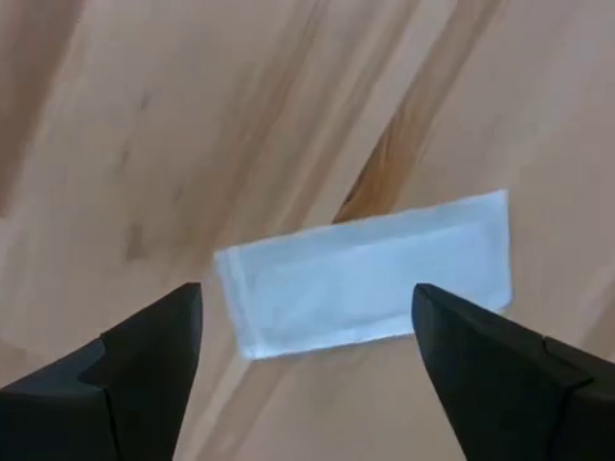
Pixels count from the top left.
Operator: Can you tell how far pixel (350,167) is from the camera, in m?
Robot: 0.127 m
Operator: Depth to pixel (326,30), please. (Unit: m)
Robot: 0.116 m
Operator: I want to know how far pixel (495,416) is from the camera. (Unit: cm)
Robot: 7.5 cm
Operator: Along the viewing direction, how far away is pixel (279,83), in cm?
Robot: 11.8 cm
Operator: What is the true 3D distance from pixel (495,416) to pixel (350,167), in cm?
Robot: 7.6 cm
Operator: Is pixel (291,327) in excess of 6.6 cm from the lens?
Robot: yes
